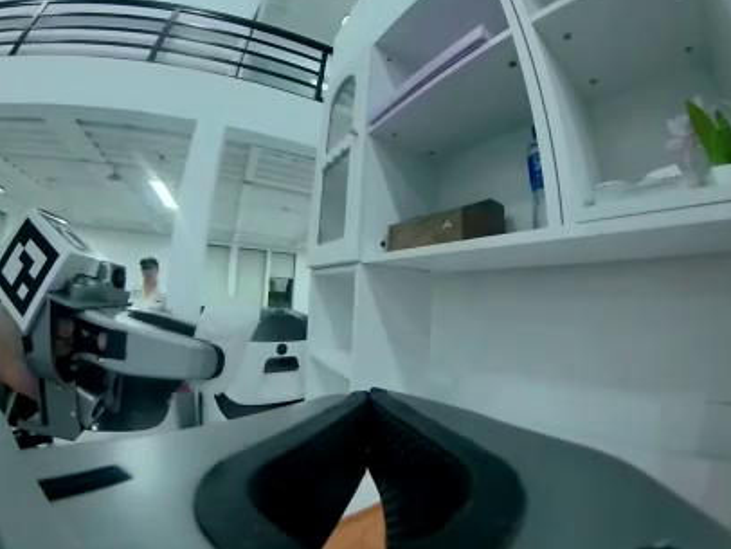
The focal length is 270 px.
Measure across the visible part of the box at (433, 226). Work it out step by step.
Physical size ≈ 24.8 cm
Edges: (387, 234), (502, 215)
Size in pixels = √((502 − 387)² + (234 − 215)²) = 117 px
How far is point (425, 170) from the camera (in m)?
0.743
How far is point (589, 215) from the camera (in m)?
0.239
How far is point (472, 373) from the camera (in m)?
0.629
